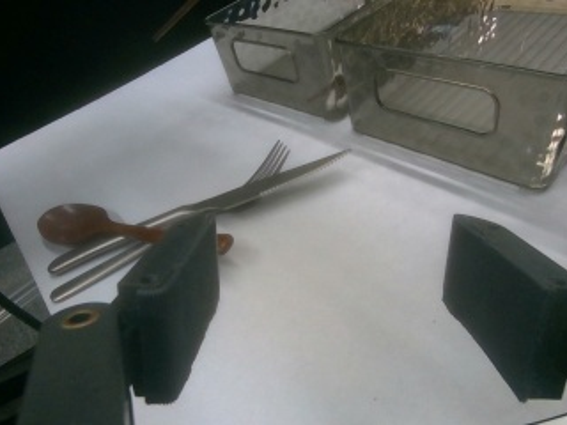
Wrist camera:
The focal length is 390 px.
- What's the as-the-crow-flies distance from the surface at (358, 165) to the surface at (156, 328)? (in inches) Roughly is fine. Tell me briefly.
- Around 9 inches.
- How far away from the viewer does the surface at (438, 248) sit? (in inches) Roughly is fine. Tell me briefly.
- Looks like 9 inches.
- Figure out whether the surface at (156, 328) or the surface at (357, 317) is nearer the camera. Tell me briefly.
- Going with the surface at (156, 328).
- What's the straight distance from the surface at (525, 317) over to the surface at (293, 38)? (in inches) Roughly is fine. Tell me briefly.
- Close to 11 inches.
